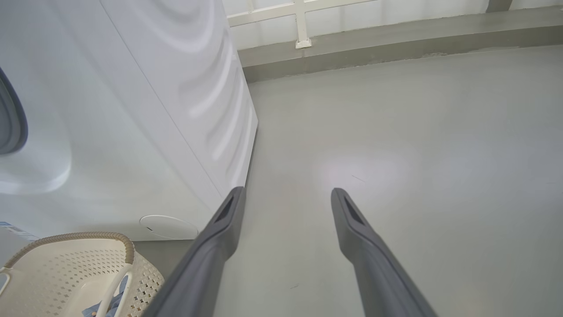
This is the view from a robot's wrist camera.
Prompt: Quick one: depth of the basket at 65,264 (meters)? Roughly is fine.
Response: 0.40 m.

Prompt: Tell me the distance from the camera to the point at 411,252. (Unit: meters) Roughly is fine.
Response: 0.35 m.

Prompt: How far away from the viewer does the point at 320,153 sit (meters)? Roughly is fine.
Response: 0.55 m.

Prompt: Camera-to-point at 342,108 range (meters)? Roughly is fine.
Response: 0.66 m.

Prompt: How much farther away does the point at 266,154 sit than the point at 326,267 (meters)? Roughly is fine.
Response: 0.23 m.

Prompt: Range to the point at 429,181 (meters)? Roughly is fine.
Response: 0.43 m.

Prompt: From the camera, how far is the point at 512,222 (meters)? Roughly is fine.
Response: 0.35 m.

